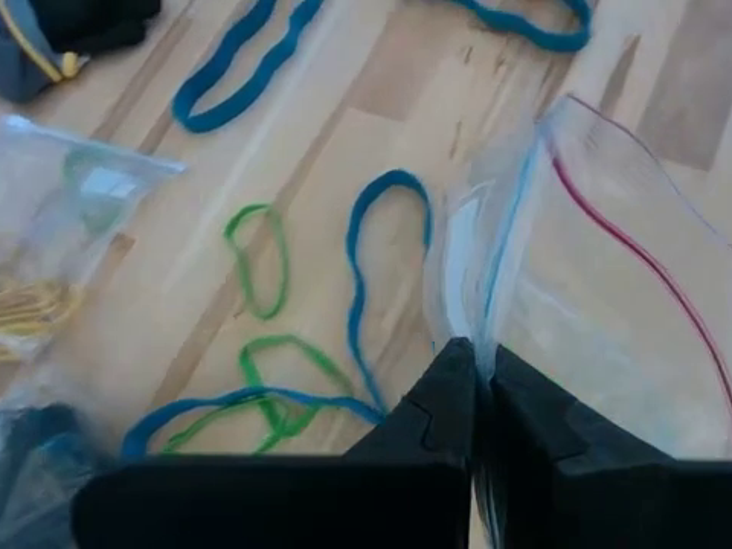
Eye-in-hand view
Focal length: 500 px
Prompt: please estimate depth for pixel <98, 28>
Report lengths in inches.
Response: 15.4 in

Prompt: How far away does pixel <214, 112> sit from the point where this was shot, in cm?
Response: 34.6 cm

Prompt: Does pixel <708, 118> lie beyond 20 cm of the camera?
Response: yes

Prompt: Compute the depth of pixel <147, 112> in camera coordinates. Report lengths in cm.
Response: 37.3 cm

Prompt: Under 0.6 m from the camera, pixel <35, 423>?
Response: yes

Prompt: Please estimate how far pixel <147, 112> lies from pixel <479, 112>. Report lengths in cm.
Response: 23.9 cm

